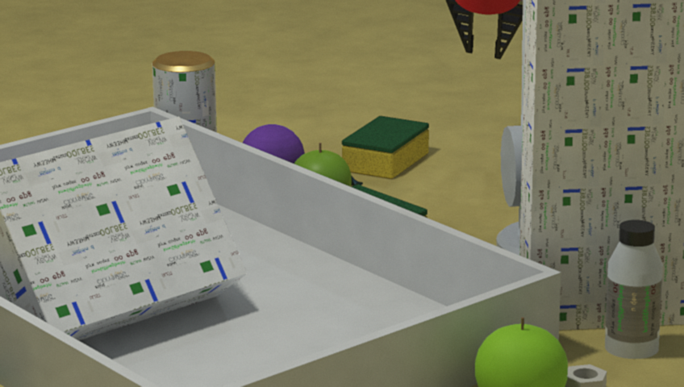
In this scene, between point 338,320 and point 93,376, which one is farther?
point 338,320

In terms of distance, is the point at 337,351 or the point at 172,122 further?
the point at 172,122

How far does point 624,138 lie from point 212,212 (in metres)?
0.374

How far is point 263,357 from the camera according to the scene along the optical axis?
183.1 centimetres

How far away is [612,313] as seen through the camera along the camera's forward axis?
1.827m

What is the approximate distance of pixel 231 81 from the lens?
2.583 m

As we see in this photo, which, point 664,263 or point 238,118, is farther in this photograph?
point 238,118

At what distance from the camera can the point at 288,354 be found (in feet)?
6.027

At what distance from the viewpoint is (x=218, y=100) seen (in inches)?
98.89

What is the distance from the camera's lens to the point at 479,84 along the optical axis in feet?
8.414

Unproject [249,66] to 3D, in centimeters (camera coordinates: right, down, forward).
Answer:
(-11.4, -15.7, 263.8)

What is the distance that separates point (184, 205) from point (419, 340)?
28.9 centimetres

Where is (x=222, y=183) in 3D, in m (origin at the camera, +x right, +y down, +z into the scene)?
(-0.122, -0.010, 2.165)

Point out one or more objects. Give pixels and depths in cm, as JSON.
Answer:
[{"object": "bottle", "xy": [634, 293], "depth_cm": 181.0}]

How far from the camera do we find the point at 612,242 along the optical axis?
186.2 centimetres

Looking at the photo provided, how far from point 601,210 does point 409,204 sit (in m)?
0.287

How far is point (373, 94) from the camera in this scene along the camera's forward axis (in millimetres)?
2528

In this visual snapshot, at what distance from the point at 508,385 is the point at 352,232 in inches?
14.13
